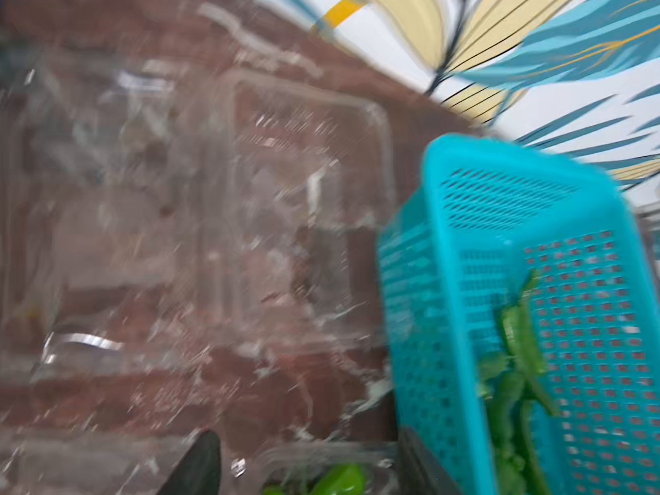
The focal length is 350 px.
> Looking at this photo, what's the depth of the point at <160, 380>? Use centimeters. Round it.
About 21cm.
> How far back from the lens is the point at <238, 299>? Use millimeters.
That's 248mm.
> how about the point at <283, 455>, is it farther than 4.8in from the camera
Yes.
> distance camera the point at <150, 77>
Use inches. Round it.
The point at <150, 77> sits about 10in away.
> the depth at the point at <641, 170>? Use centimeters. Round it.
58cm from the camera.
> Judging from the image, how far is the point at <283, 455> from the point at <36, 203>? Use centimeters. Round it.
It comes to 22cm.
